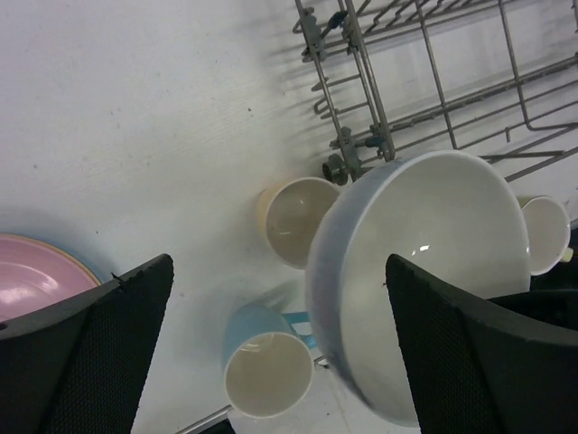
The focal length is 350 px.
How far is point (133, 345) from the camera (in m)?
0.113
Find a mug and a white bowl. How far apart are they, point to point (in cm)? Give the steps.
Mug: pixel (267, 363), depth ≈ 38.0 cm
White bowl: pixel (440, 210), depth ≈ 19.3 cm
Gap in the image plane ≈ 19.5 cm
Depth gap = 38.0 - 19.3 = 18.7 cm
Total distance = √(gap in the image plane² + depth gap²) = √(19.5² + 18.7²) = 27.0 cm
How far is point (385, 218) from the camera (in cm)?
19.3
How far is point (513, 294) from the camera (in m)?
0.170
